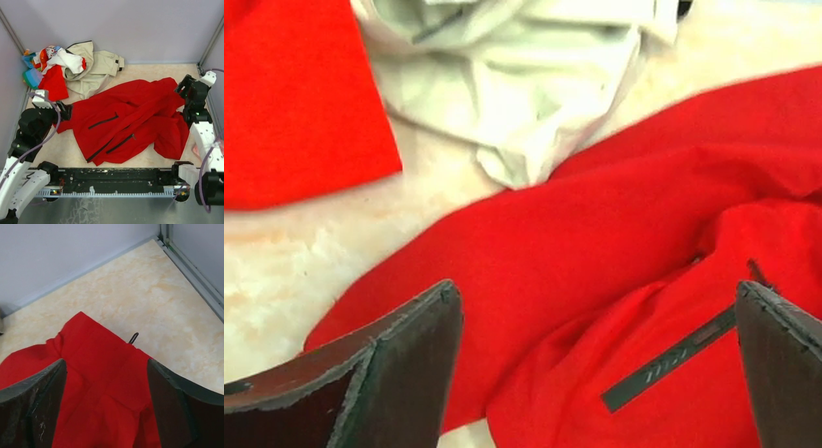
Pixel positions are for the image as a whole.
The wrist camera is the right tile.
gripper has to go left to reach the smaller red garment at (265, 99)? Answer: Yes.
how much left or right till im lined up with the red cloth at (604, 256)
Answer in centimeters. Answer: 0.3 right
If the gripper moves 10 centimeters in the direction it points, is it still short of the red cloth at (604, 256), or not? Answer: Yes.
Still short of the smaller red garment at (265, 99) after the jaws advance 30 centimeters straight ahead? Answer: No.
